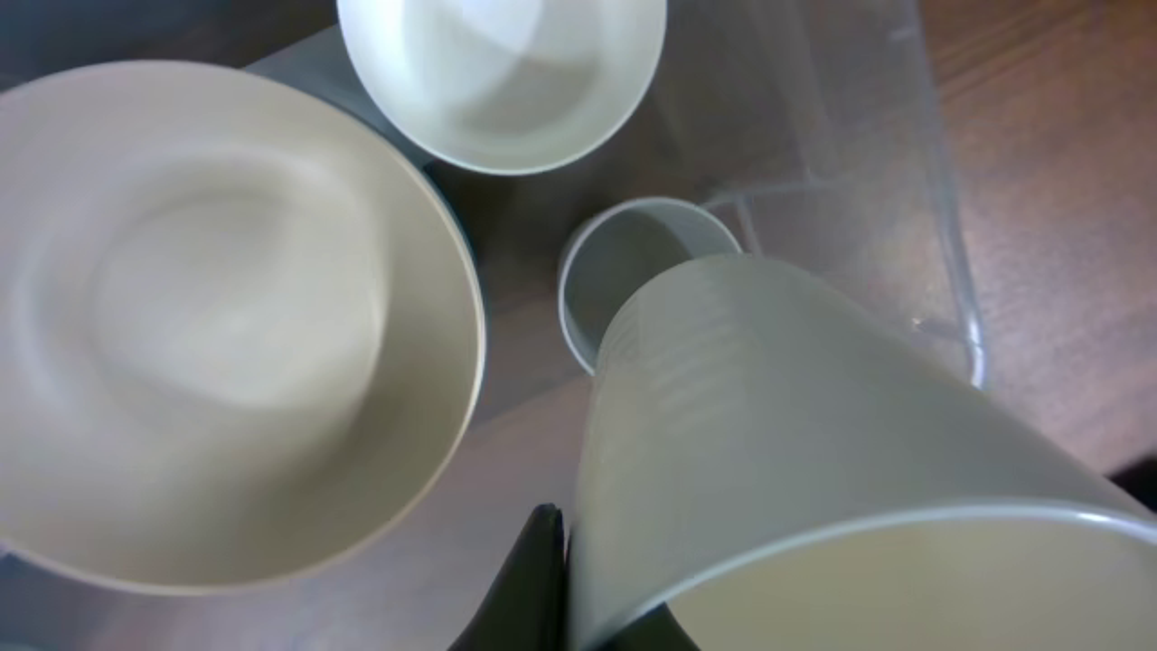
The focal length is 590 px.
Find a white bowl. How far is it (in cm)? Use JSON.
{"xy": [508, 80], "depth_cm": 26.1}
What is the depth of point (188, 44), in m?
0.256
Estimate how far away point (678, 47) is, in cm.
29.2
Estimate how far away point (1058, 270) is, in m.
0.361
